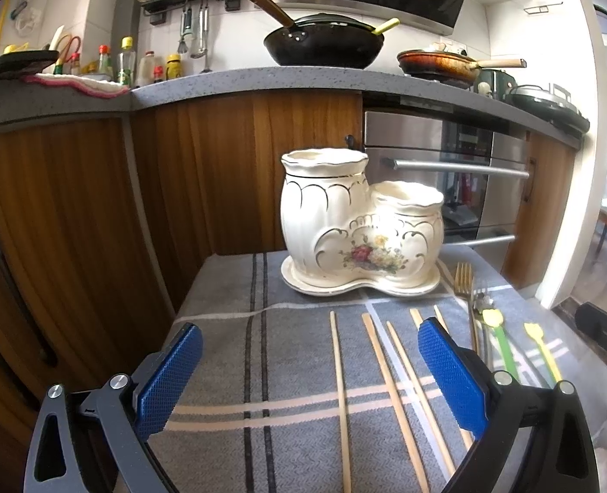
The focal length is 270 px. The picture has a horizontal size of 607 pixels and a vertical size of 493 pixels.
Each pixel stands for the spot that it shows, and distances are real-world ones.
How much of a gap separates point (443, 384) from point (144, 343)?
53.0 cm

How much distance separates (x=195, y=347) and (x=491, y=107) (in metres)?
0.75

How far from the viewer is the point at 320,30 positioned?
506 millimetres

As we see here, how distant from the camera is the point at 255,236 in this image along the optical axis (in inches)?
22.34

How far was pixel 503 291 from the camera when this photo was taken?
279 mm

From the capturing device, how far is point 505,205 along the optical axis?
652 mm

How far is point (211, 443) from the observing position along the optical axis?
0.14 metres

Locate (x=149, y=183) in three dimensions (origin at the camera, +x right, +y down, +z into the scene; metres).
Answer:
(-0.315, -0.129, 0.470)

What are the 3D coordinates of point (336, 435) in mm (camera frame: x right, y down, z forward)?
(22, 134, 153)

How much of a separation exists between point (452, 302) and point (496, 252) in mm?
662

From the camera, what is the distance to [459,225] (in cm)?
65.6

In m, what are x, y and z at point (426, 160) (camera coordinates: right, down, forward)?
(0.286, -0.201, 0.554)

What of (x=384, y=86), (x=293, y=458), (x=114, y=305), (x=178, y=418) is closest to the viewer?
(x=293, y=458)

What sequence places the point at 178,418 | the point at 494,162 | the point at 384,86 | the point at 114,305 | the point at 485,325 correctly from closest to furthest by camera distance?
the point at 178,418 < the point at 485,325 < the point at 114,305 < the point at 384,86 < the point at 494,162

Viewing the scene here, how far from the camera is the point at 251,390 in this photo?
0.626 ft

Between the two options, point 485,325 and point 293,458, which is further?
point 485,325

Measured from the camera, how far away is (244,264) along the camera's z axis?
0.37m

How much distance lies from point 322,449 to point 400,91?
0.57 m

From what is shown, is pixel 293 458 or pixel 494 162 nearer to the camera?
pixel 293 458

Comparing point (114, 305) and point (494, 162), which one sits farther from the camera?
point (494, 162)

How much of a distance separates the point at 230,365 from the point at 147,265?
1.348 ft

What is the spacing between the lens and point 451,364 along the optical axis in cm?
7.7

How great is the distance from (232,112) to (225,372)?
1.427 feet
